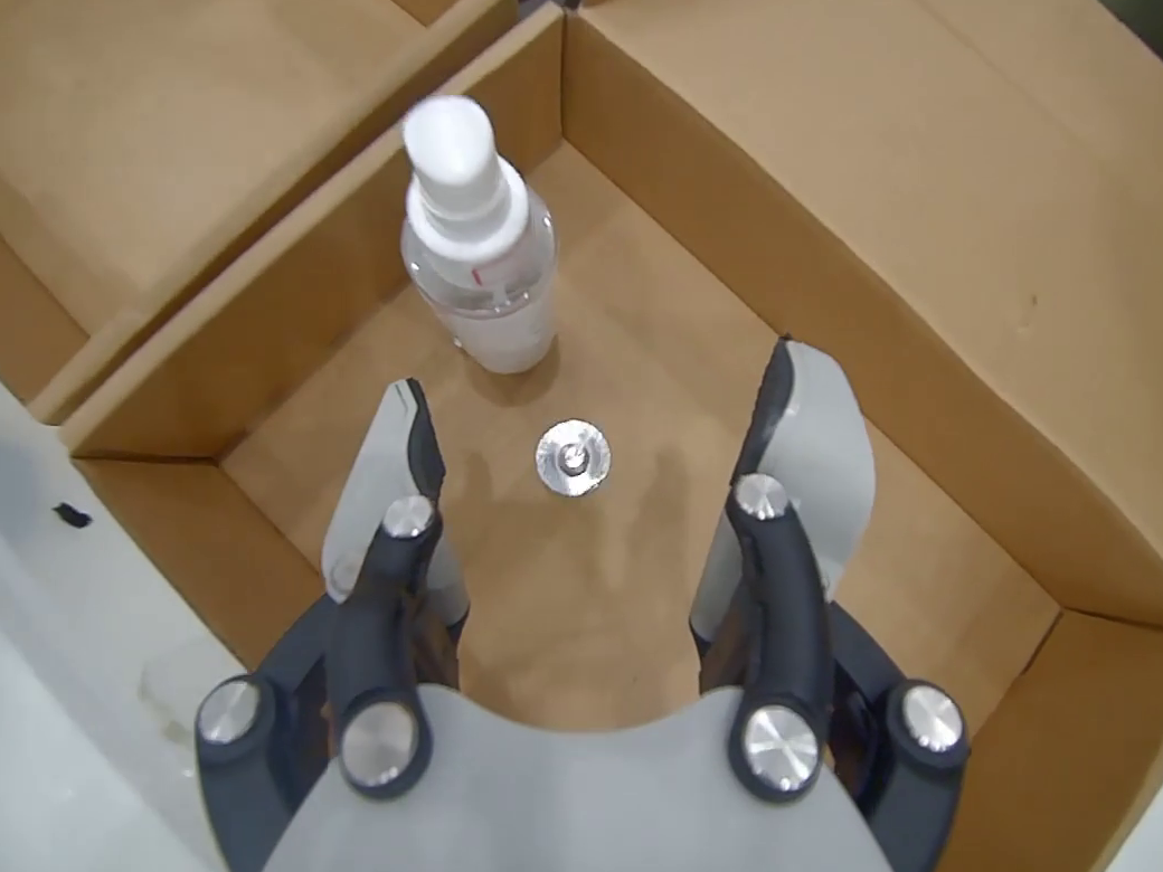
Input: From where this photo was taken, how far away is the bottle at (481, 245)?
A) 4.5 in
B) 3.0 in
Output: A
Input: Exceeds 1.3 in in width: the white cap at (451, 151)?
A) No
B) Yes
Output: A
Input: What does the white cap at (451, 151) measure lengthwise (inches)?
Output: 0.9 in
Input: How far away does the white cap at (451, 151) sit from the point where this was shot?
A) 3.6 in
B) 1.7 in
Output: A
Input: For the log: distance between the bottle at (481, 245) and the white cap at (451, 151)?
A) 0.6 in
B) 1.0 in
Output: B
